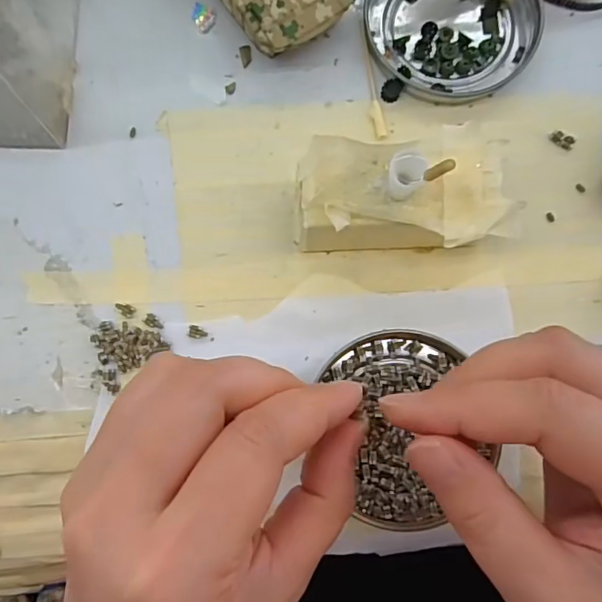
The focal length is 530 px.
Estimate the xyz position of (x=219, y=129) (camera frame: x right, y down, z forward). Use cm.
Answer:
(-3.9, -7.9, 25.3)

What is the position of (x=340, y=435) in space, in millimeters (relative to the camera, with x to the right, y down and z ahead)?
(12, 42, 162)

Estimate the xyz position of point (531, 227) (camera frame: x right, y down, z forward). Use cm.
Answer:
(10.2, -3.2, 24.6)

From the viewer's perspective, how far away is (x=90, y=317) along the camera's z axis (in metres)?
0.234

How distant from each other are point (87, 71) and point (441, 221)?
7.10 inches

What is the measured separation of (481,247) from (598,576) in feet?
0.464

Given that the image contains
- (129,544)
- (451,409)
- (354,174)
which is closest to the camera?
(129,544)

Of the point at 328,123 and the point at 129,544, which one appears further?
the point at 328,123

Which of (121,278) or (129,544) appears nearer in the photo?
(129,544)

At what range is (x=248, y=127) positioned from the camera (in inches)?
9.99

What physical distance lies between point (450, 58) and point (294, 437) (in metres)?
0.205

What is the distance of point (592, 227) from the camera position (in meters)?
0.246

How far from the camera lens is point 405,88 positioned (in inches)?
10.13

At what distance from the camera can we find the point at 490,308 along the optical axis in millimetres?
236

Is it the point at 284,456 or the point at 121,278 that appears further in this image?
the point at 121,278

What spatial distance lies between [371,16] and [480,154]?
0.321 feet

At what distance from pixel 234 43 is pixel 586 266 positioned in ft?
0.629

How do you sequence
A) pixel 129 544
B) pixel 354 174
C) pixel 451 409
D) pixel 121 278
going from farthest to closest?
pixel 121 278 > pixel 354 174 > pixel 451 409 > pixel 129 544

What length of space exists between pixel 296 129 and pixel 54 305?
13.7 centimetres

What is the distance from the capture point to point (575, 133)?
0.254 m

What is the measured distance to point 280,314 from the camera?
0.770 ft

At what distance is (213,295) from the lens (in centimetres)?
23.8

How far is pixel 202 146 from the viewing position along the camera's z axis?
0.251 m
